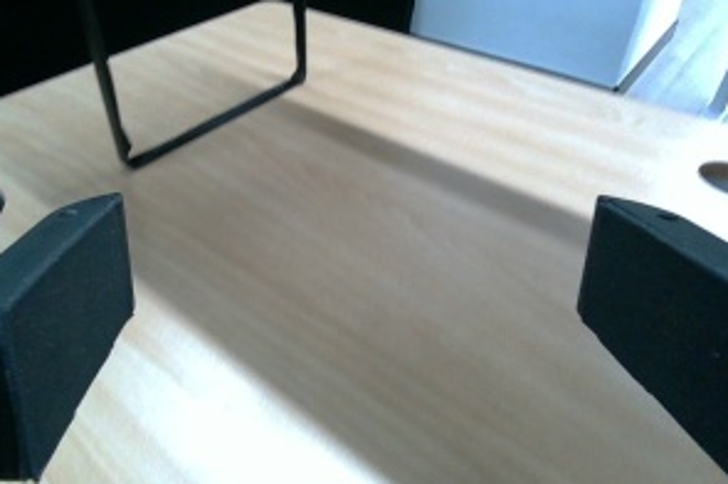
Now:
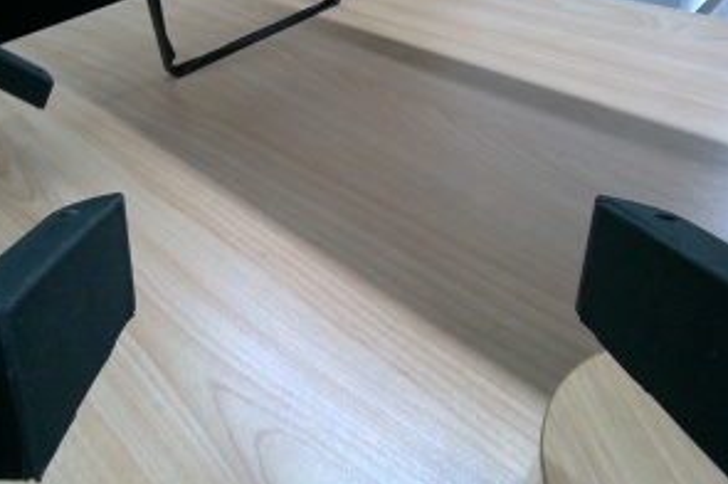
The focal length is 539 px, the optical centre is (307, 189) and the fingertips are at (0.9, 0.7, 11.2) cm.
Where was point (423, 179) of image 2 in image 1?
[397, 304]
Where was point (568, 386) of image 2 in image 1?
out of view
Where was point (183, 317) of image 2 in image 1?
out of view
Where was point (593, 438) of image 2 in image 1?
out of view
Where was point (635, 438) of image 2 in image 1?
out of view
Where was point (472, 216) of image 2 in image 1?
[450, 352]
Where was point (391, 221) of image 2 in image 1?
[365, 359]
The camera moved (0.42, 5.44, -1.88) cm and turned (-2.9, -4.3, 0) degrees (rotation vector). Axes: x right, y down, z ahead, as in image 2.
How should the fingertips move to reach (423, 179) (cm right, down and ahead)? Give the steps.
Match in image 1: (397, 304)
Lens distortion: small
Corrected for the turn = (397, 304) rotated by (2.9, 4.3, 0) degrees = (438, 277)
Shift in y = 277 - 179 = 98 px
Pixels from centre = 277 - 189 = 88 px
Depth = (focal length * move down - pixels from centre * move ahead) / shift = (539 * 5.44 - 88 * (-1.88)) / 98 = (2932.16 - (-165.44)) / 98 = 3097.6 / 98 = 31.6 cm
Right of the camera = (x - centre x) * depth / focal length = (423 - 307) * 31.6 / 539 = 6.8 cm
Down from the camera = (y - centre y) * depth / focal length = (179 - 189) * 31.6 / 539 = -0.6 cm
From the fingertips = (right, down, depth) - fingertips = (6.8, -0.6, 31.6) - (0.9, 0.7, 11.2) = (5.9, -1.3, 20.4) cm
Between the fingers? no
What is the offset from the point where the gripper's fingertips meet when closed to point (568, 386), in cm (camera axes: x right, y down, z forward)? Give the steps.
Match in image 1: out of view, so can't triangulate
Estimated depth: about 12.2 cm
Right of the camera = (x - centre x) * depth / focal length = (568 - 307) * 12.2 / 539 = 5.9 cm
Down from the camera = (y - centre y) * depth / focal length = (386 - 189) * 12.2 / 539 = 4.5 cm
From the fingertips = (right, down, depth) - fingertips = (5.9, 4.5, 12.2) - (0.9, 0.7, 11.2) = (5.0, 3.8, 1.0) cm
Between the fingers? no
